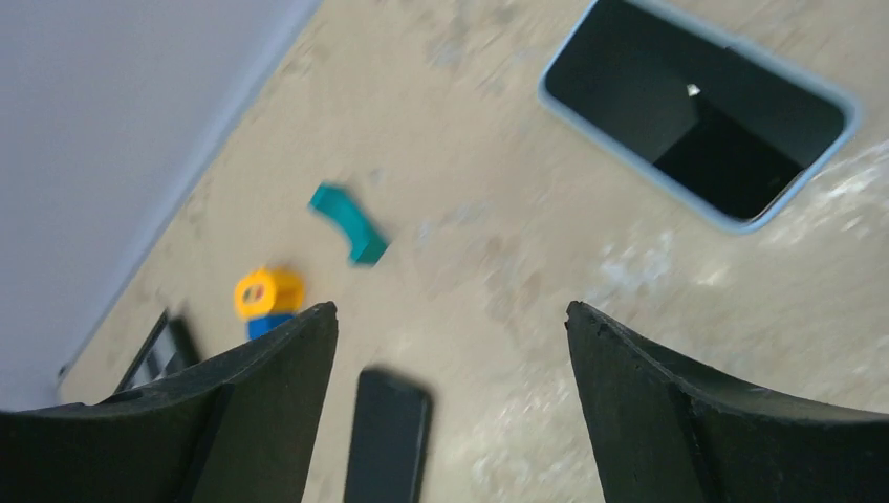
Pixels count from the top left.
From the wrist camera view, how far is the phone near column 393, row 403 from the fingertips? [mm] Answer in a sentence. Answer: The gap between the jaw tips and the phone near column 393, row 403 is about 220 mm.
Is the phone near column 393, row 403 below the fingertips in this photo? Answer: Yes.
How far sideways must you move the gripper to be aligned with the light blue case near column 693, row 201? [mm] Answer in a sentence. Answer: In the left-right direction, the light blue case is displaced from the claw by 128 mm to the right.
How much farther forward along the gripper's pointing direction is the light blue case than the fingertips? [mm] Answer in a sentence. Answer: Ignoring sideways offset, the light blue case is ahead of the fingertips along the gripper's axis by 100 mm.
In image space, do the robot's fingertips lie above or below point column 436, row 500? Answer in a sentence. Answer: In the camera image, the robot's fingertips are above point column 436, row 500.
